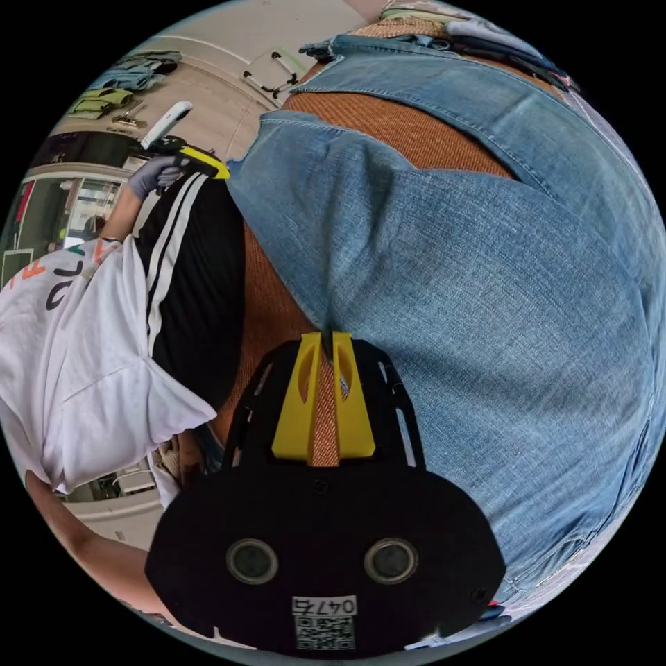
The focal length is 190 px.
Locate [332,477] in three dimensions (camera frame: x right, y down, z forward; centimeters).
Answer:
(-0.1, 3.9, 4.7)

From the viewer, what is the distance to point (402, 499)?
0.041 metres

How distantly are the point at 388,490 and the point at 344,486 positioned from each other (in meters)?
0.013

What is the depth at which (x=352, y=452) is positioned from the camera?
2.39 inches

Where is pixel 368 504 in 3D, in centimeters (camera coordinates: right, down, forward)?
(0.9, 4.4, 4.1)

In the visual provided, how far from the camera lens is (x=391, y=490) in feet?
0.143

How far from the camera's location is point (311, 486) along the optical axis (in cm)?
4.5

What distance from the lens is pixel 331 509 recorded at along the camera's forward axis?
40 mm

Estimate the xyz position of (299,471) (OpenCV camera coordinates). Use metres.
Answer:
(-0.011, 0.038, 0.049)

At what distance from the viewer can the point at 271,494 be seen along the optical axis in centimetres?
4.2

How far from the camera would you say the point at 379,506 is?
0.132ft

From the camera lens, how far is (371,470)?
4.9cm

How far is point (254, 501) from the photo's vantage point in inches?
1.58
